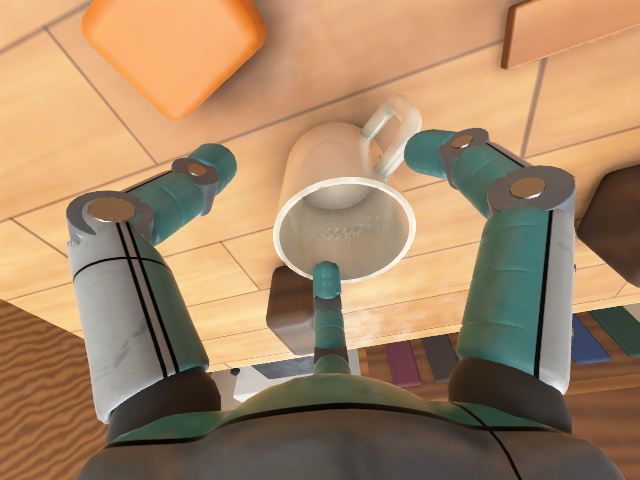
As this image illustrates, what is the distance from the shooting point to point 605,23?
16.1cm

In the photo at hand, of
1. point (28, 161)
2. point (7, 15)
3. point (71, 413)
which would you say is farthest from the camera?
point (71, 413)

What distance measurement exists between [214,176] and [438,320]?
43.8 centimetres

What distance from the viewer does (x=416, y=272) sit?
1.115 feet

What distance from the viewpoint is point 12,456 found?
0.784 m

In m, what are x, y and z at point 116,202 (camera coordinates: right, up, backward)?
(-0.053, 0.010, -0.067)

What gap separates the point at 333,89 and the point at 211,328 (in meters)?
0.402

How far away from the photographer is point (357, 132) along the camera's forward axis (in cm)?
19.3

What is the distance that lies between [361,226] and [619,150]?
0.242 meters

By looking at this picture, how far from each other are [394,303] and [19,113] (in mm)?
442

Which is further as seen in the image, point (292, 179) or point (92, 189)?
point (92, 189)

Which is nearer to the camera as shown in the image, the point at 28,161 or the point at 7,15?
the point at 7,15

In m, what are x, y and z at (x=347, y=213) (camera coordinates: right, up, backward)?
(0.027, 0.026, -0.251)

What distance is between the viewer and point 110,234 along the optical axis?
6.0 centimetres

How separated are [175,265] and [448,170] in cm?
32.6

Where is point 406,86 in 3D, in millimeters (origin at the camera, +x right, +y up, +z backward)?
(65, 115, -191)

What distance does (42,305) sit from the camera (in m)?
0.372

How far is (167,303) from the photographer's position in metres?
0.057

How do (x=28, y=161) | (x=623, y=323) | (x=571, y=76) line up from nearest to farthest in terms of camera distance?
1. (x=571, y=76)
2. (x=28, y=161)
3. (x=623, y=323)

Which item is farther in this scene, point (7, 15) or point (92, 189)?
point (92, 189)

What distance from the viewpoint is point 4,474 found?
0.758 meters

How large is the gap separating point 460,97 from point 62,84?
0.296 meters

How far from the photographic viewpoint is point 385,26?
0.548 ft
